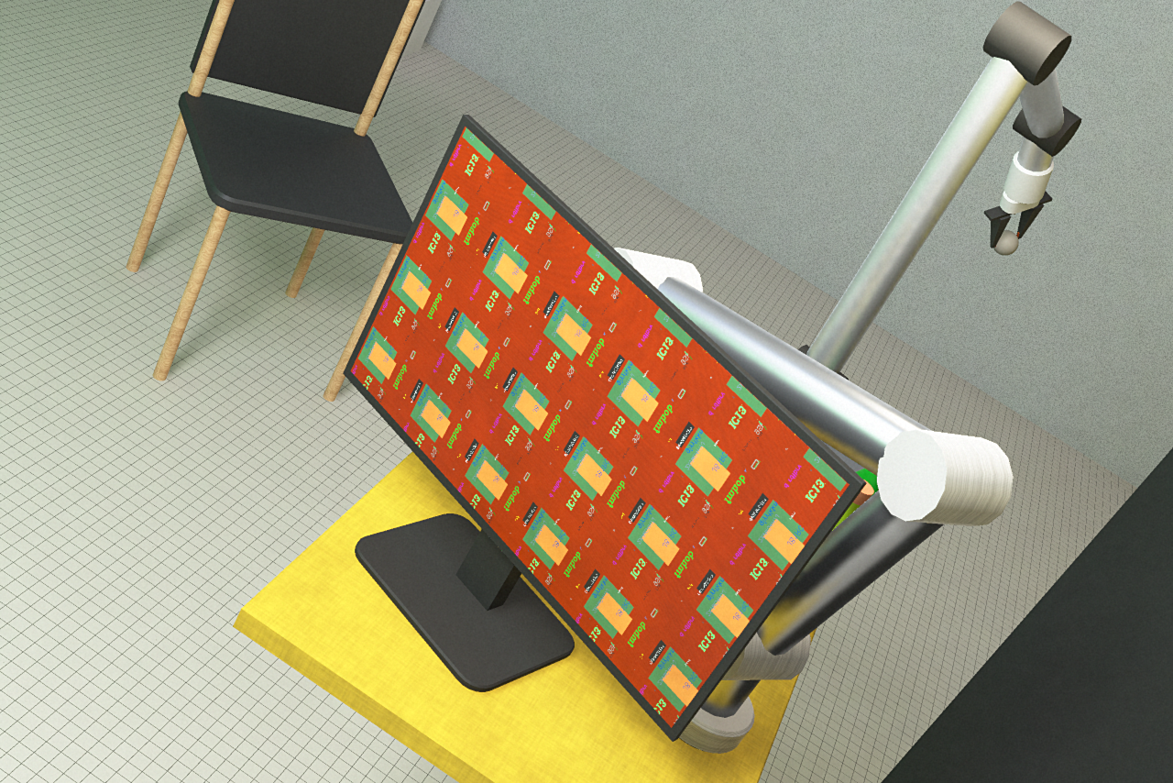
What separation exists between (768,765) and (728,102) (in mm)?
2615

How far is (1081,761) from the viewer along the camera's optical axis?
5.146 ft

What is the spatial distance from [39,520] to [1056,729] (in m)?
1.717

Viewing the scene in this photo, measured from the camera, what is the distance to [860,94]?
4.660 meters

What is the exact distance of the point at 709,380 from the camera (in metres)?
1.273

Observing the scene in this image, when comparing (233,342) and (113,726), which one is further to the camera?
(233,342)

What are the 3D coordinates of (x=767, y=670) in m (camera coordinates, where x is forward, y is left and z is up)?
(1.454, -0.185, -0.285)

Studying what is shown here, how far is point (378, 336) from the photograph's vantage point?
5.053 feet

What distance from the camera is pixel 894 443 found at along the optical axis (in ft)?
4.233

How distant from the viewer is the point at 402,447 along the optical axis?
10.271 ft

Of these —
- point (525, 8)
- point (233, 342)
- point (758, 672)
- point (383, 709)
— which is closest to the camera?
point (383, 709)

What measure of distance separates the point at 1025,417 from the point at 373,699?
3938 millimetres

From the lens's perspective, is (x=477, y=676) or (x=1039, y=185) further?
(x=1039, y=185)

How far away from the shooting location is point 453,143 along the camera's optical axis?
143.2 centimetres

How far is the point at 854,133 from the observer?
4.714m

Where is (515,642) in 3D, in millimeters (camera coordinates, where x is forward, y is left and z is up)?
(1487, 74, -262)

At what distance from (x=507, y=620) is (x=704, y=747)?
0.809ft

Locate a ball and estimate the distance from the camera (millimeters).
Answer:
[1007, 243], 2210 millimeters
